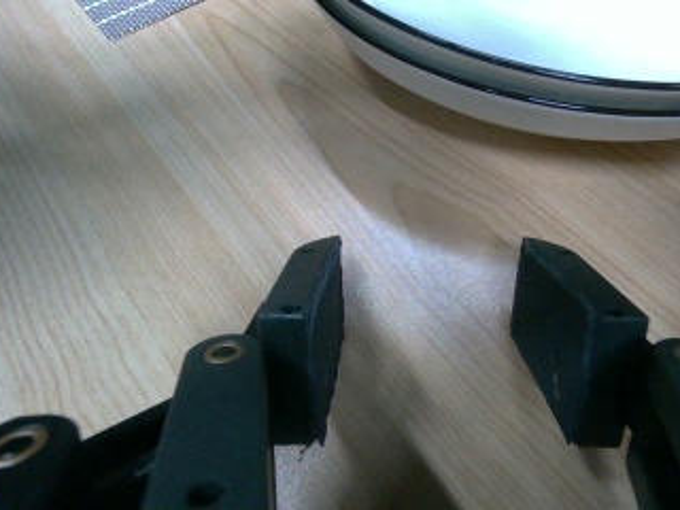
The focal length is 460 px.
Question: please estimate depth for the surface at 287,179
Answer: about 13.6cm

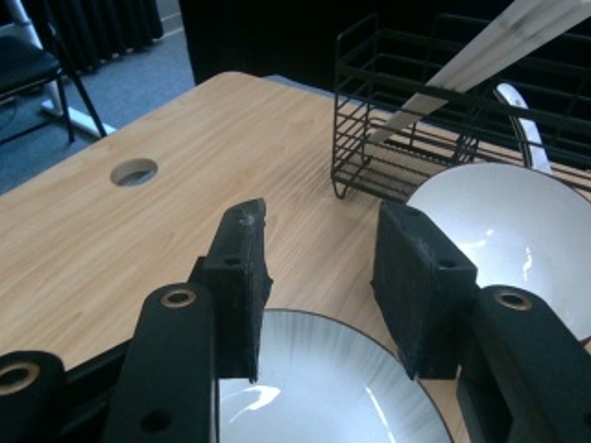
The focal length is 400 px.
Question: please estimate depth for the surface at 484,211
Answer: about 24.7cm

